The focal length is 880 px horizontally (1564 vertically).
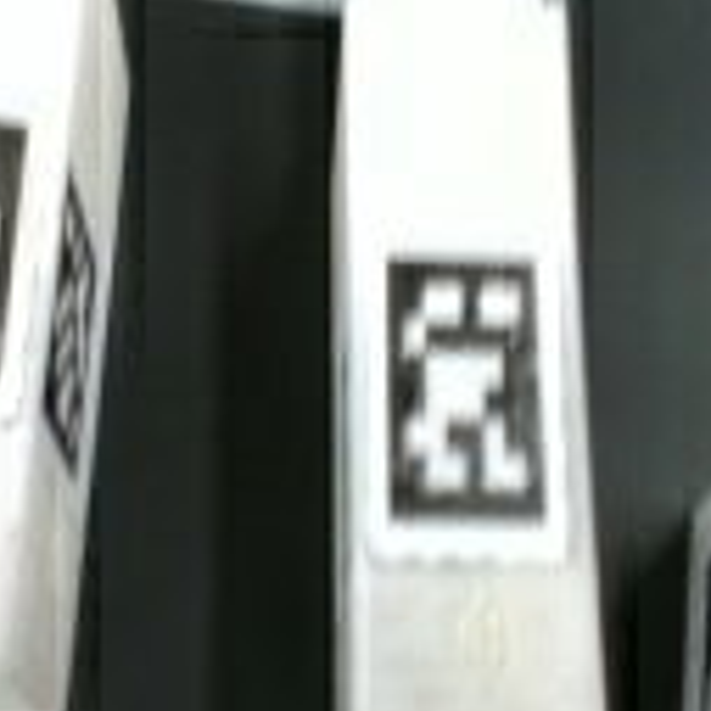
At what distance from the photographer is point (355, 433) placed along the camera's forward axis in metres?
0.11

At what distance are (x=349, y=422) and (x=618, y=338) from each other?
0.193ft

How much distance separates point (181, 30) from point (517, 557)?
0.08m

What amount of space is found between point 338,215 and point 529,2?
32mm

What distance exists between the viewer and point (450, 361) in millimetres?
109

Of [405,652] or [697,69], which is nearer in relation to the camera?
[405,652]

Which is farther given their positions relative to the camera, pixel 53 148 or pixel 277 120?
pixel 277 120

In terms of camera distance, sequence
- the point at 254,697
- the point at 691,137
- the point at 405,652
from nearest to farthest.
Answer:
the point at 405,652 → the point at 254,697 → the point at 691,137

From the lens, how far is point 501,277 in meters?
0.11

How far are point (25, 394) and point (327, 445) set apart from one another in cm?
4.9

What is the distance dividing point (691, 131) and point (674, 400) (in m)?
0.03

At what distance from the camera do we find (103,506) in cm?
13.4

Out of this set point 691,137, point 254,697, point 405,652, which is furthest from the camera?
point 691,137

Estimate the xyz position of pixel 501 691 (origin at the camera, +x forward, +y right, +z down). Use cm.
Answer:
(10.0, 1.7, 2.2)

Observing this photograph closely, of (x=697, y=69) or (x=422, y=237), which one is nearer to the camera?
(x=422, y=237)

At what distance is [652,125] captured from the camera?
15.6cm

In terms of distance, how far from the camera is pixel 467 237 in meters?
0.11

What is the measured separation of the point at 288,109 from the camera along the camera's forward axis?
0.15m

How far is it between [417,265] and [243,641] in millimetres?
44

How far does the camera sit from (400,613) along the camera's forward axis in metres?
0.10

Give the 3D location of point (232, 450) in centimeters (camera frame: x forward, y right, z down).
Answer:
(13.7, -1.9, 0.8)

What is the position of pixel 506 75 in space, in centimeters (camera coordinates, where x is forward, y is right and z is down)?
(11.8, 2.0, -2.1)

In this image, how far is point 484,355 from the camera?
0.359 feet
